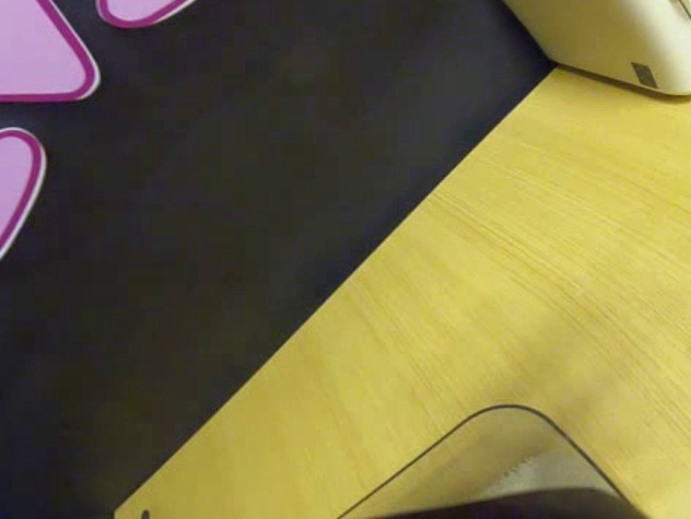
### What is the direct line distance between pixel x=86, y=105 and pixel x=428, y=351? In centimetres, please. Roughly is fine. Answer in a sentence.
Pixel x=428, y=351 lies at a distance from pixel x=86, y=105 of about 35 cm.

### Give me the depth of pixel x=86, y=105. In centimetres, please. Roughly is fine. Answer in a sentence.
From the lens, pixel x=86, y=105 is about 26 cm away.

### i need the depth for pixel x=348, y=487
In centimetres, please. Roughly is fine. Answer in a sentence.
The distance between the lens and pixel x=348, y=487 is 37 cm.

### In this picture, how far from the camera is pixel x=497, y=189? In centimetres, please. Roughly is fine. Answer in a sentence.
Pixel x=497, y=189 appears at a camera distance of 46 cm.

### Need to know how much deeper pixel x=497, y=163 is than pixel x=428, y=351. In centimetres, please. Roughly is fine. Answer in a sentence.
From the camera, pixel x=497, y=163 is more distant than pixel x=428, y=351 by 7 cm.

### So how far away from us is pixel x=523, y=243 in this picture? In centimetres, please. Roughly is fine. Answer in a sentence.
The image puts pixel x=523, y=243 at a depth of 41 cm.

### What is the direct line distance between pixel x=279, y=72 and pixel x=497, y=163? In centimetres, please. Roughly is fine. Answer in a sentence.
A string stretched from pixel x=279, y=72 to pixel x=497, y=163 would measure 26 cm.

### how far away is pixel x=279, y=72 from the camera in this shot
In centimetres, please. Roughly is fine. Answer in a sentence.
Pixel x=279, y=72 lies at roughly 33 cm from the camera.

